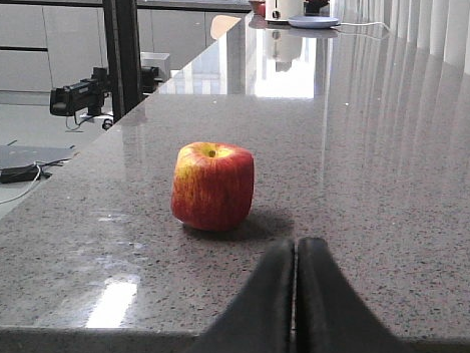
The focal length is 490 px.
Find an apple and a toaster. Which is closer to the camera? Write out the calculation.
Apple: at (214, 187), depth ≈ 37.8 cm
Toaster: at (285, 1), depth ≈ 219.4 cm
Depths: 37.8 < 219.4
Closer: apple
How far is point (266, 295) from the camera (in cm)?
9.0
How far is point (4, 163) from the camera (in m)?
2.924
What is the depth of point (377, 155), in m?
0.604
